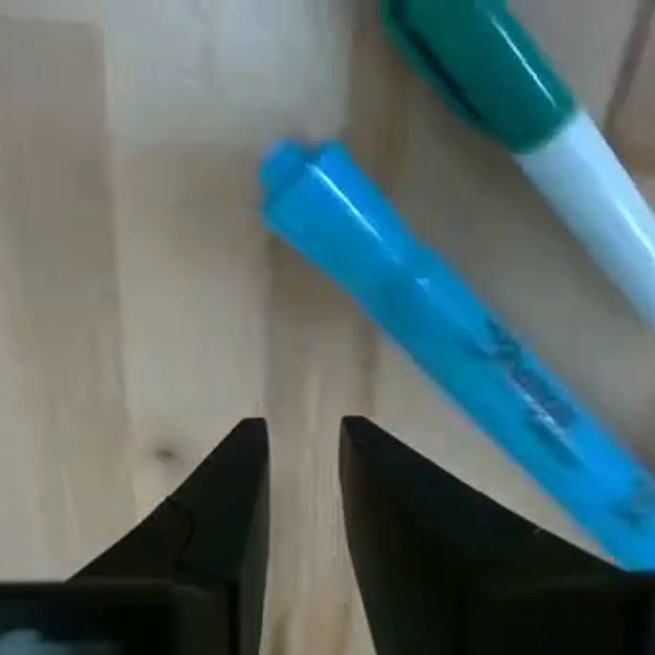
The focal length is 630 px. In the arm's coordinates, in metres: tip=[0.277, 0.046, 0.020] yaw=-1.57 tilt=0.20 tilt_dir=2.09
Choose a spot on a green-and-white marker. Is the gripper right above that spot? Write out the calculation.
Green-and-white marker: pixel (549, 136)
Spot straight below the gripper: (329, 378)
Error right in the picture ≈ 0.031 m
Error up in the picture ≈ 0.051 m
Picture right, in the arm's axes = (cos(yaw), sin(yaw)) = (cos(-1.57), sin(-1.57)) = (0.001, -1.000)
Picture up, in the arm's axes = (-sin(yaw), cos(yaw)) = (1.000, 0.001)
Move = error right · picture right + error up · picture up = 0.031 · (0.001, -1.000) + 0.051 · (1.000, 0.001) = (0.051, -0.031) m
Target = tip + move = (0.277, 0.046) + (0.051, -0.031) = (0.328, 0.015) m
Distance to move = √(0.051² + (-0.031)²) = 0.060 m
Lined up (within 0.02 m)? 0.060 ≥ 0.02, so no
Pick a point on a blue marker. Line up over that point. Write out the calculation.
Blue marker: pixel (472, 368)
Spot straight below the gripper: (329, 378)
Error right in the picture ≈ 0.025 m
Error up in the picture ≈ 0.013 m
Picture right, in the arm's axes = (cos(yaw), sin(yaw)) = (cos(-1.57), sin(-1.57)) = (0.001, -1.000)
Picture up, in the arm's axes = (-sin(yaw), cos(yaw)) = (1.000, 0.001)
Move = error right · picture right + error up · picture up = 0.025 · (0.001, -1.000) + 0.013 · (1.000, 0.001) = (0.013, -0.025) m
Target = tip + move = (0.277, 0.046) + (0.013, -0.025) = (0.290, 0.021) m
Distance to move = √(0.013² + (-0.025)²) = 0.028 m
Already lined up (within 0.02 m)? 0.028 ≥ 0.02, so no
